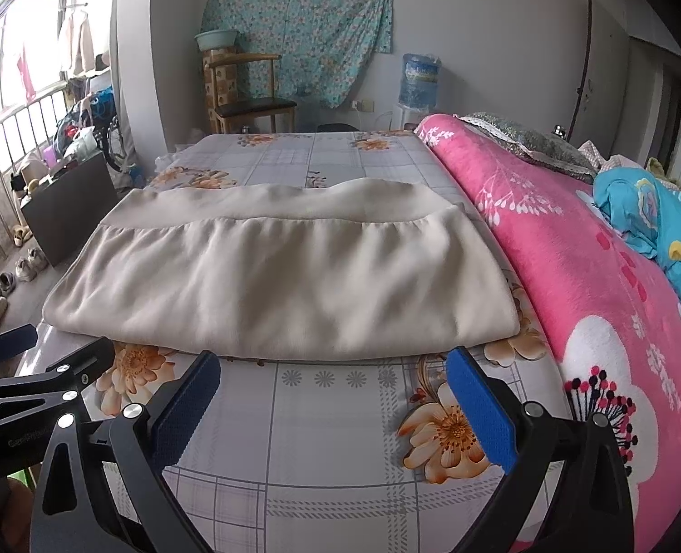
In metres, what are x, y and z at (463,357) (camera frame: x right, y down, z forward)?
(0.048, 0.031, 0.098)

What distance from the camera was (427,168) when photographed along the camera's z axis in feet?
1.593

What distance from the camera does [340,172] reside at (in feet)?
1.539

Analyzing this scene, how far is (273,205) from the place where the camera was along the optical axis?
0.985ft

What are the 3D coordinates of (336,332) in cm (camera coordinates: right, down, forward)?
(-0.3, 4.3, 21.2)

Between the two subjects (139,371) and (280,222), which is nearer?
(139,371)

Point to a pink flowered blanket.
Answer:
[584, 266]

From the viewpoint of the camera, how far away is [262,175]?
1.490 feet

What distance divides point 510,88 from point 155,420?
8.101 feet

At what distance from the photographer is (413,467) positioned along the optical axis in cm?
15.7

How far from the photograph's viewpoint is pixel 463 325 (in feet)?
0.717

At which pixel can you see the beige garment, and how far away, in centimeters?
[284, 289], 23.1 centimeters

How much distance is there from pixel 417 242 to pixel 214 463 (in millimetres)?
267

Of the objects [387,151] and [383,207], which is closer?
[383,207]

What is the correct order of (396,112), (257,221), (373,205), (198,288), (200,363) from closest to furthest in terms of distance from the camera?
(200,363) < (198,288) < (257,221) < (373,205) < (396,112)

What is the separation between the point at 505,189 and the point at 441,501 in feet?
1.501

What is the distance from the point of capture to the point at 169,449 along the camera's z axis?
6.1 cm

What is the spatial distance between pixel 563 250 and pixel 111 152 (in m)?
2.449

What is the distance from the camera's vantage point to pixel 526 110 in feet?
5.197
